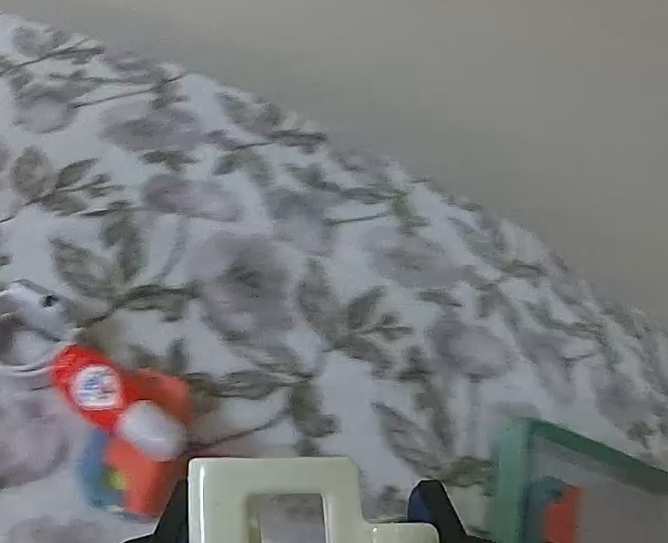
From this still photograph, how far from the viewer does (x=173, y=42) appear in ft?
1.454

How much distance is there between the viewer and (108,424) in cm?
21.3

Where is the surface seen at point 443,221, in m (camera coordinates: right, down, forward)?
(0.090, -0.043, 0.437)

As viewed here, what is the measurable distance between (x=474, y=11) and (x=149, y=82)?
10.54 inches

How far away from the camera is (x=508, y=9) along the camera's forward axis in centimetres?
37.7

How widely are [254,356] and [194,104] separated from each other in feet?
0.747

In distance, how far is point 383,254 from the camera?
0.387 metres

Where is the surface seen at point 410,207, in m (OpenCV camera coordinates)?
(0.061, -0.053, 0.431)

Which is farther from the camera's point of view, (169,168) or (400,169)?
(400,169)

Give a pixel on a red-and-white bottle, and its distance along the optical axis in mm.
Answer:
(101, 395), 215 mm

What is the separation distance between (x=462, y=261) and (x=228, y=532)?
35.8 centimetres

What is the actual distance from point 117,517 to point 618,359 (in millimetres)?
421

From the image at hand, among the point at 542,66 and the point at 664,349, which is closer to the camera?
the point at 542,66

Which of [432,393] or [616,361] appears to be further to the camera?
[616,361]

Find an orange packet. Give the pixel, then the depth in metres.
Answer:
(144, 455), 0.220 metres

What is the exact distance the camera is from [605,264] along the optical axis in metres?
0.499

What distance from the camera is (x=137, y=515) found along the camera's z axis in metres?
0.206

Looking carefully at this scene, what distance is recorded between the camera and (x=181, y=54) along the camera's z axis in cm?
44.8

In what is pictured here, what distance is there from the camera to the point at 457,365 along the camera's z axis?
1.150ft
